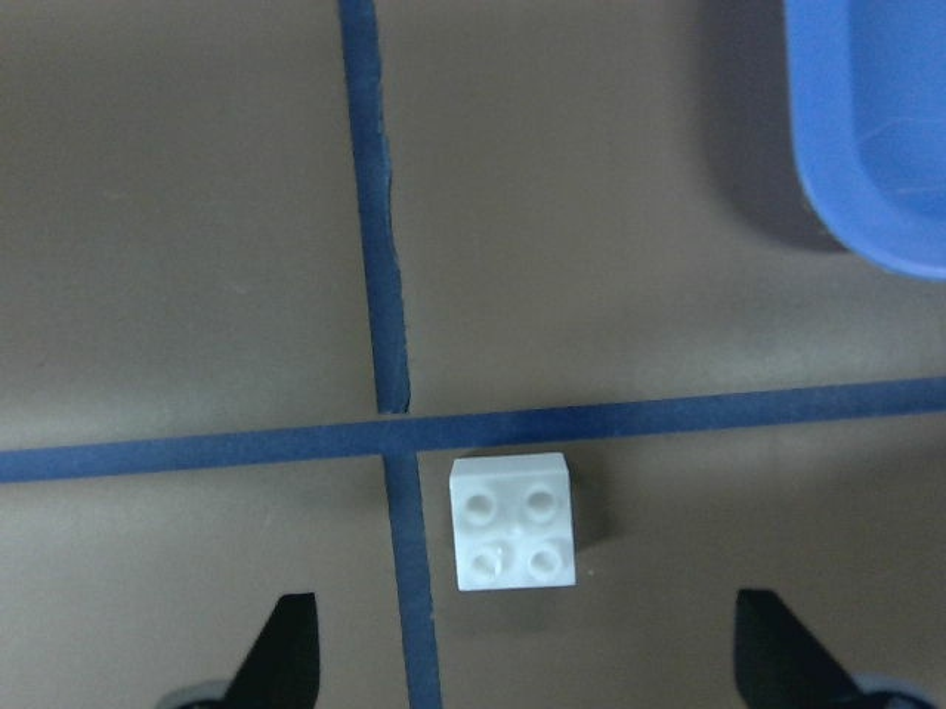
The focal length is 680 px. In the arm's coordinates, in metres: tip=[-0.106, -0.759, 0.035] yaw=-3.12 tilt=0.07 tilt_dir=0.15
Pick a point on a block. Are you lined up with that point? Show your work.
Block: at (510, 501)
Spot straight below the gripper: (529, 562)
Gap right in the picture ≈ -0.005 m
Gap up in the picture ≈ 0.016 m
Picture right, in the arm's axes = (cos(yaw), sin(yaw)) = (cos(-3.12), sin(-3.12)) = (-1.000, -0.022)
Picture up, in the arm's axes = (-sin(yaw), cos(yaw)) = (0.022, -1.000)
Move = gap right * picture right + gap up * picture up = -0.005 * (-1.000, -0.022) + 0.016 * (0.022, -1.000) = (0.005, -0.016) m
Target = tip + move = (-0.106, -0.759) + (0.005, -0.016) = (-0.101, -0.775) m
Distance to move = sqrt(0.005^2 + (-0.016)^2) = 0.017 m
Lined up (within 0.02 m)? 0.017 < 0.02, so yes
